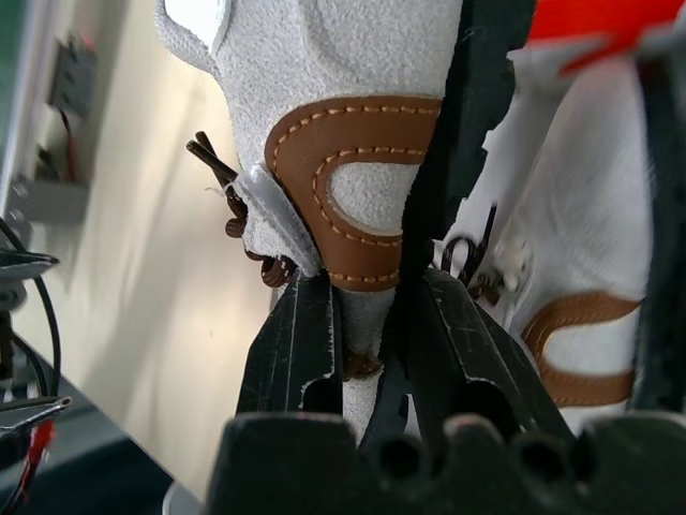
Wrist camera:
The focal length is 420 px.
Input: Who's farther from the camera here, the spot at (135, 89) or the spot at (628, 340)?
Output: The spot at (135, 89).
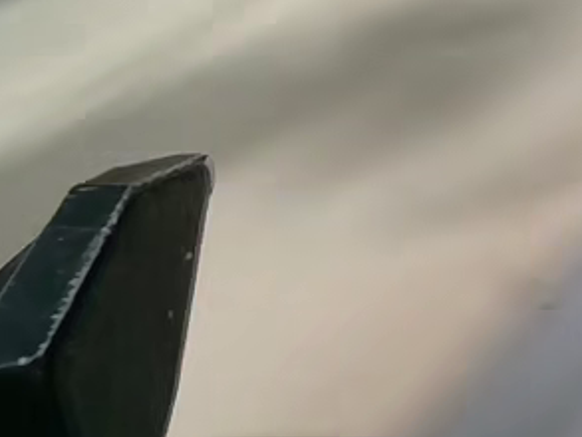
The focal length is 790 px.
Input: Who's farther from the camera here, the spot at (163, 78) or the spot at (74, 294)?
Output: The spot at (163, 78).
